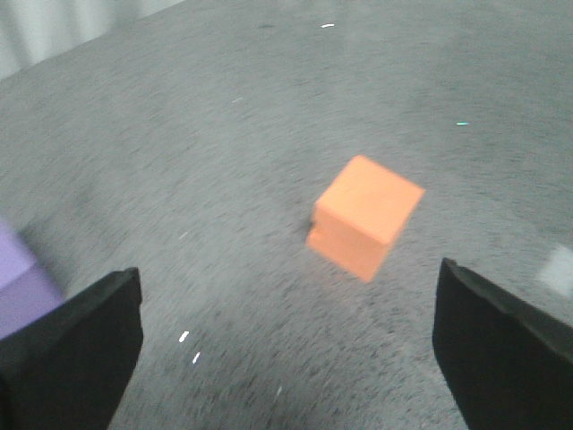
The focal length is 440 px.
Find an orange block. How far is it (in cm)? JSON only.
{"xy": [361, 215], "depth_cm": 31.5}
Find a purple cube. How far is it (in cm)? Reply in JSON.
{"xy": [30, 295], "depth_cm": 29.2}
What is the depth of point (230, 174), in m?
0.41
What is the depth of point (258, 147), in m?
0.43
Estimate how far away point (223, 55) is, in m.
0.52
